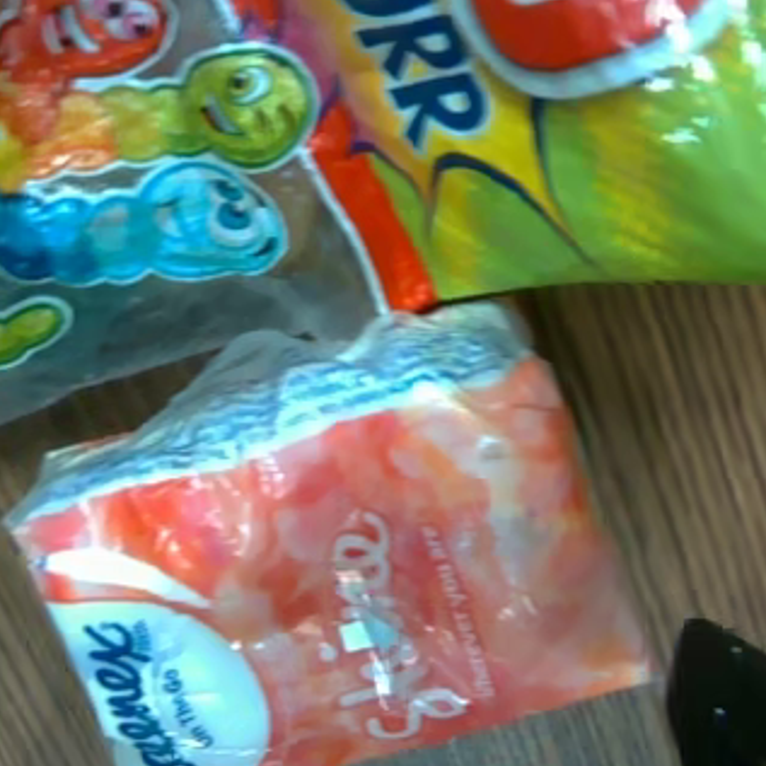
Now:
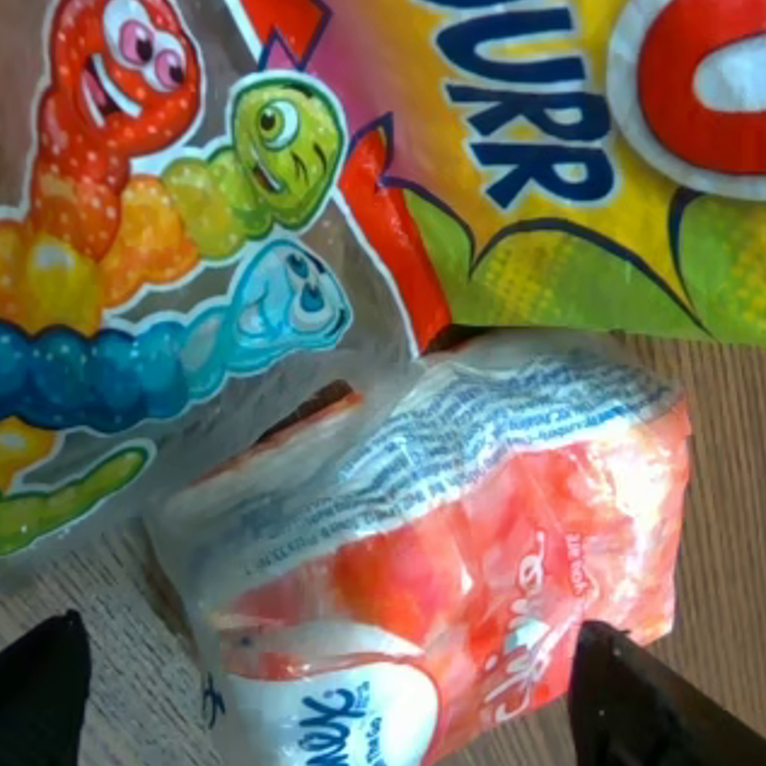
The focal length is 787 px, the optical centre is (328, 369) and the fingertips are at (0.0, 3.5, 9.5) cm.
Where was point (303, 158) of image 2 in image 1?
[269, 115]
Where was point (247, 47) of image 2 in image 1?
[223, 20]
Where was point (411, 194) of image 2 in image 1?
[374, 157]
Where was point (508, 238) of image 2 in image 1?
[439, 187]
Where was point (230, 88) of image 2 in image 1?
[201, 50]
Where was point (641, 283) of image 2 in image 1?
[530, 216]
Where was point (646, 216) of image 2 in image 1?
[516, 136]
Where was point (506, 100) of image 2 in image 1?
[396, 38]
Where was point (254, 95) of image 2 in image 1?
[228, 60]
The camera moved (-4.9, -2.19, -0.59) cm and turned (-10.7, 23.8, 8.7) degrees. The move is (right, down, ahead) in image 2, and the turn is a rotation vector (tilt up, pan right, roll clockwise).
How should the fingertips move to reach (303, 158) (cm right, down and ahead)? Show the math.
In image 1: (269, 115)
Lens distortion: small
Corrected for the turn = (269, 115) rotated by (10.7, -23.8, -8.7) degrees = (-179, -71)
Disparity in x = -179 - 303 = -482 px
Pixels from centre = -179 - 328 = -507 px
Depth = (focal length * move right - pixels from centre * move ahead) / disparity = (787 * (-4.9) - (-507) * (-0.59)) / (-482) = (-3856.3 - 299.13) / (-482) = -4155.43 / (-482) = 8.6 cm
Right of the camera = (x - centre x) * depth / focal length = (303 - 328) * 8.6 / 787 = -0.3 cm
Down from the camera = (y - centre y) * depth / focal length = (158 - 369) * 8.6 / 787 = -2.3 cm
From the fingertips = (right, down, depth) - fingertips = (-0.3, -2.3, 8.6) - (0.0, 3.5, 9.5) = (-0.3, -5.8, -0.9) cm
Would closing now pinch that exact spot? no
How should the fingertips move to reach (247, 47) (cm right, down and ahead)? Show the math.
In image 1: (223, 20)
Lens distortion: small
Corrected for the turn = (223, 20) rotated by (10.7, -23.8, -8.7) degrees = (-280, -211)
Disparity in x = -280 - 247 = -527 px
Pixels from centre = -280 - 328 = -608 px
Depth = (focal length * move right - pixels from centre * move ahead) / disparity = (787 * (-4.9) - (-608) * (-0.59)) / (-527) = (-3856.3 - 358.72) / (-527) = -4215.02 / (-527) = 8.0 cm
Right of the camera = (x - centre x) * depth / focal length = (247 - 328) * 8.0 / 787 = -0.8 cm
Down from the camera = (y - centre y) * depth / focal length = (47 - 369) * 8.0 / 787 = -3.3 cm
From the fingertips = (right, down, depth) - fingertips = (-0.8, -3.3, 8.0) - (0.0, 3.5, 9.5) = (-0.8, -6.8, -1.5) cm
Would closing now pinch that exact spot? no
